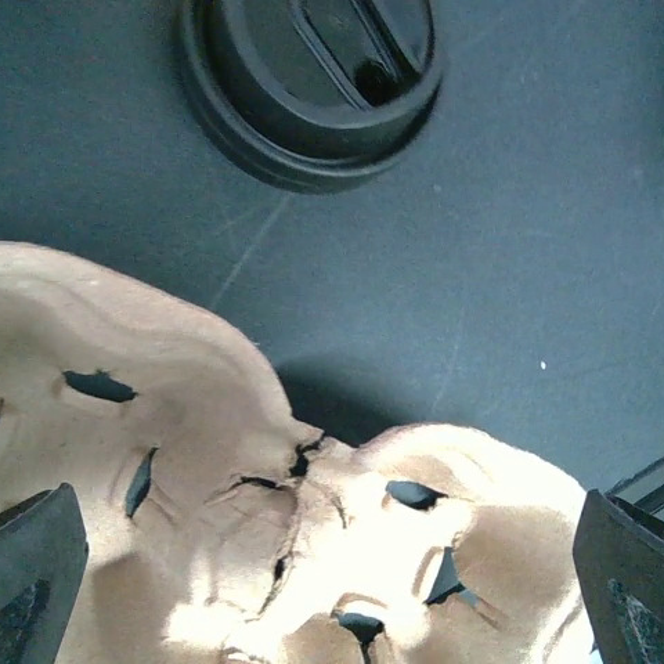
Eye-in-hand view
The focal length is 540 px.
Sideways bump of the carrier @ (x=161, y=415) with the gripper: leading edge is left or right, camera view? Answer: left
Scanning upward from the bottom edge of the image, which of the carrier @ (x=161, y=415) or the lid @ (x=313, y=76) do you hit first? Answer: the carrier
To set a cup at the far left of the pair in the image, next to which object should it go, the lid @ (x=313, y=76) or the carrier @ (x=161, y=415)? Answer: the carrier
